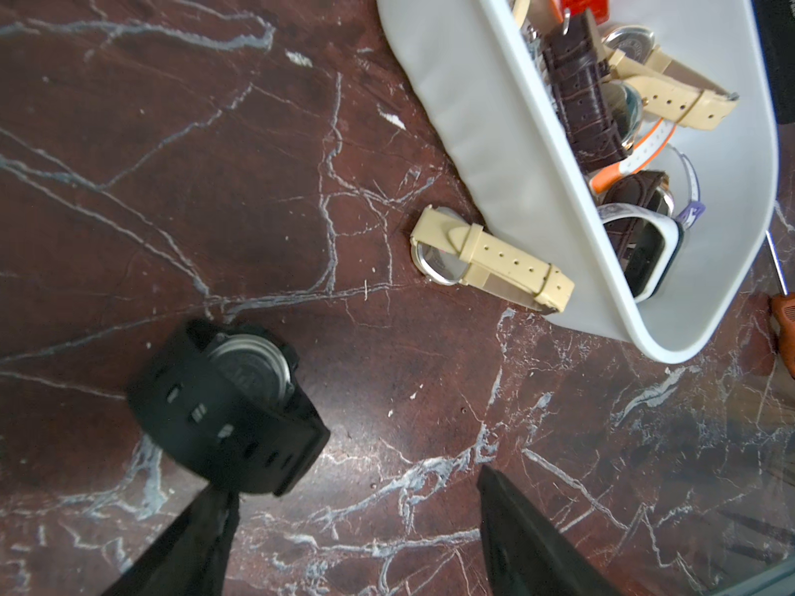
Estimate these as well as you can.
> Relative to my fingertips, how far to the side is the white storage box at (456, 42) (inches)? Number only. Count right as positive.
+1.5
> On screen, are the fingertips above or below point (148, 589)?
above
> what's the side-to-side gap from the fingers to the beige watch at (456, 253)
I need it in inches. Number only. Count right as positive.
+1.8
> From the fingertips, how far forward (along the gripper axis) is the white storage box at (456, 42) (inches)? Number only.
3.5
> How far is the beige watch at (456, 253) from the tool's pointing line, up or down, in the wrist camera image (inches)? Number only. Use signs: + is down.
-1.4
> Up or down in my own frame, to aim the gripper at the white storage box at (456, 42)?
up
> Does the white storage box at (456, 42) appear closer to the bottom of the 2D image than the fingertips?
no
